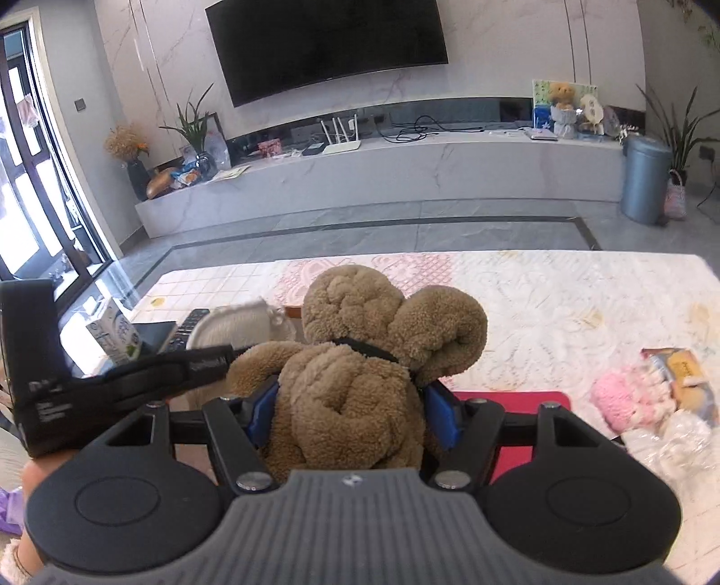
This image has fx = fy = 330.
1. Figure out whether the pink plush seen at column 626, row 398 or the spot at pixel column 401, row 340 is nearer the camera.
the spot at pixel column 401, row 340
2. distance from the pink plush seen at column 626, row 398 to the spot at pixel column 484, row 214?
1.33 m
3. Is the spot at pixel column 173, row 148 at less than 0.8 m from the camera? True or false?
false
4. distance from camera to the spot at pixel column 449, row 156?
1.45 m
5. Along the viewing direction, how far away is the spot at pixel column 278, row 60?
1.38 m
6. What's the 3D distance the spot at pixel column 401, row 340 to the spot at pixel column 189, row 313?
0.54 m
